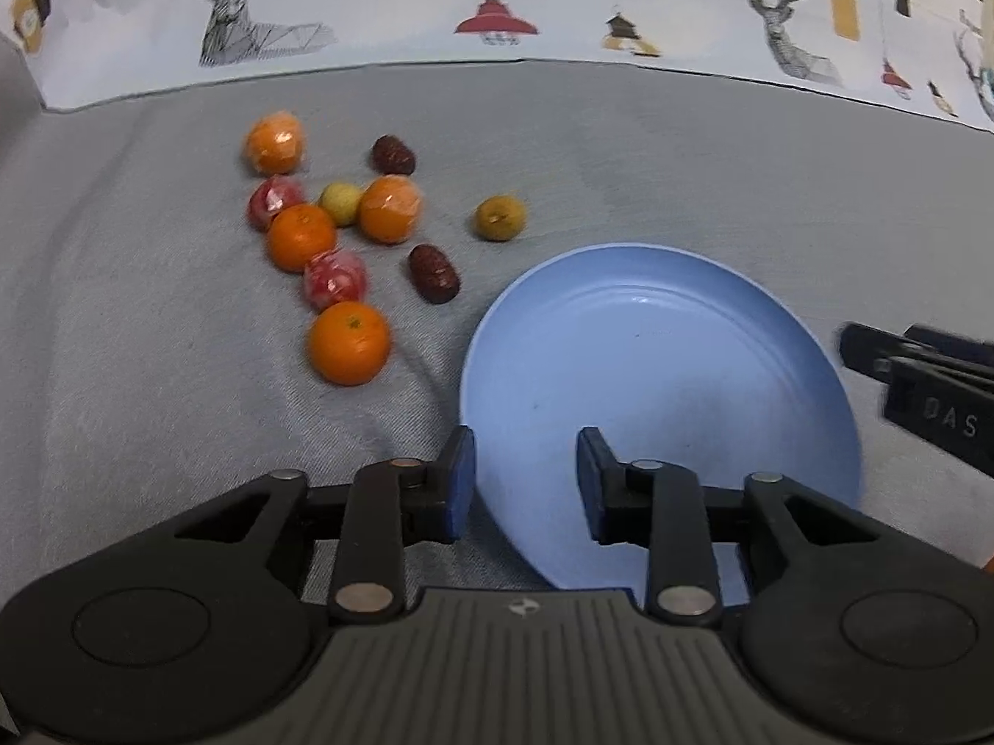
<question>Imagine looking back at the camera from the far side of the scene. Would the bare orange @ (351, 334) be on your left or right compared to the yellow-green fruit @ (501, 214)?</question>
<answer>right</answer>
<question>Going from the bottom of the image toward the top, which do you get to later: the yellow-green fruit @ (501, 214) or the bare orange @ (351, 334)?</question>
<answer>the yellow-green fruit</answer>
<question>For a person standing opposite the camera and facing it, which side of the bare orange @ (351, 334) is the yellow-green fruit @ (501, 214) on from their point of view, left or right?</question>
<answer>left</answer>
